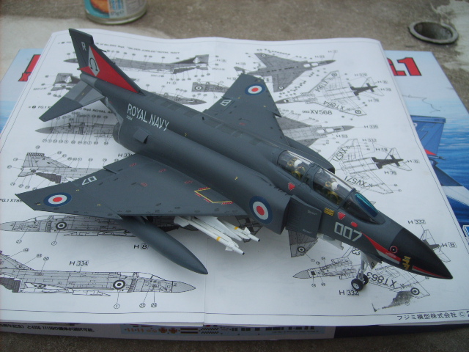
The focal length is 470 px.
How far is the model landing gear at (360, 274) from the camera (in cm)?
20.9
